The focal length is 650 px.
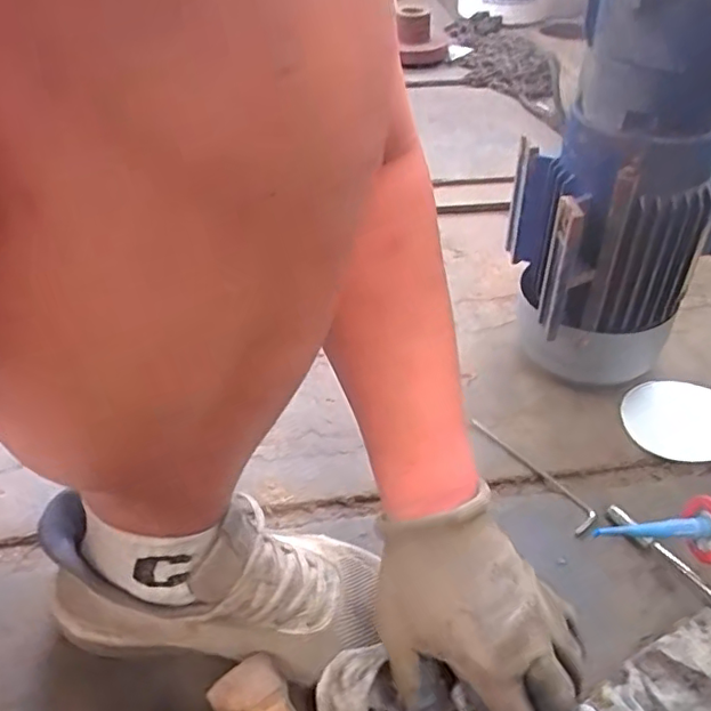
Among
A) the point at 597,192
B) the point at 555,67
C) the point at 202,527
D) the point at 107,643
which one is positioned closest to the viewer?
the point at 202,527

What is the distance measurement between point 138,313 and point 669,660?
467mm

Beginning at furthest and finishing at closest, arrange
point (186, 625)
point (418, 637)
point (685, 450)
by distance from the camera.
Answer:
point (685, 450), point (186, 625), point (418, 637)

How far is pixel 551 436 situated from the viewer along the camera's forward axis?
2.248 feet

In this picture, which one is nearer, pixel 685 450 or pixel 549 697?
pixel 549 697

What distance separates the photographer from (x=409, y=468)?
412mm

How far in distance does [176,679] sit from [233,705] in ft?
0.352

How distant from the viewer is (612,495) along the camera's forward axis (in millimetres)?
628

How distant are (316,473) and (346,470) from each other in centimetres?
3.0

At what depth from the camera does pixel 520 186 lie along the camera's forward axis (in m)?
0.702

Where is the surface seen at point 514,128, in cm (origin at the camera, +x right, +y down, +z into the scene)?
(31.8, -44.9, 129.8)

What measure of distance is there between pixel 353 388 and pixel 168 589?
18.3 centimetres

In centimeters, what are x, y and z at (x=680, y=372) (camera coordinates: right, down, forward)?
(37.2, 2.0, 71.9)

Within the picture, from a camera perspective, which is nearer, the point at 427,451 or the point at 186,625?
the point at 427,451

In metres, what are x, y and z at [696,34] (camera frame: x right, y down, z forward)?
(0.259, -0.242, 0.487)

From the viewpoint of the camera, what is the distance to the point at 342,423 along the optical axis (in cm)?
70.3

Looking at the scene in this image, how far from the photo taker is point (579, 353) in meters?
0.662

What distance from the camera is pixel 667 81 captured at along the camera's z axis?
51.7 cm

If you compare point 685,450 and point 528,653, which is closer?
point 528,653

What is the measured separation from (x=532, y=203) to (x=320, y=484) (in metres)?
0.367

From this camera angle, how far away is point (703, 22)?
47.9 centimetres

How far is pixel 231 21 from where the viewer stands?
5.89 inches

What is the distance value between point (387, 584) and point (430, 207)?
0.237 m
